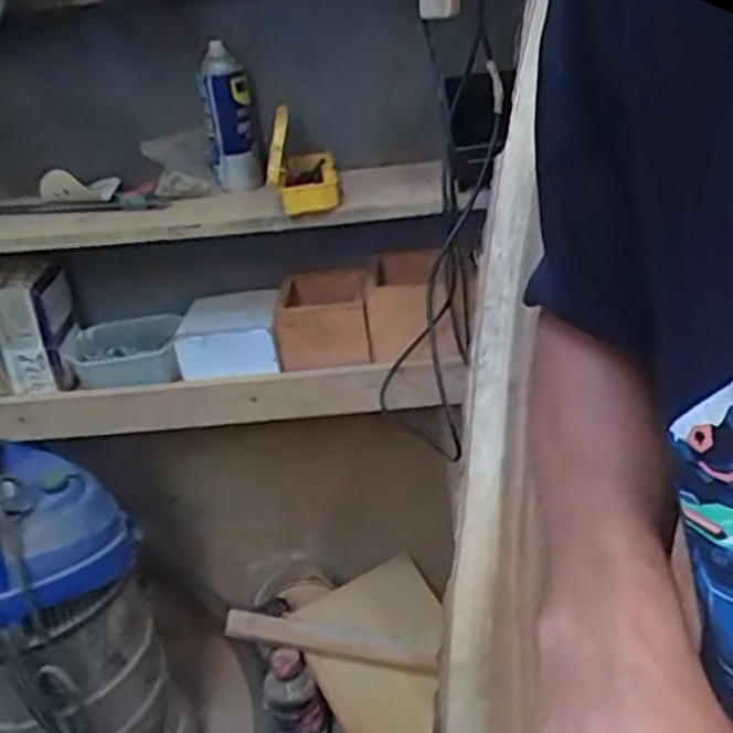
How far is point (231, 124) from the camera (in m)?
1.02
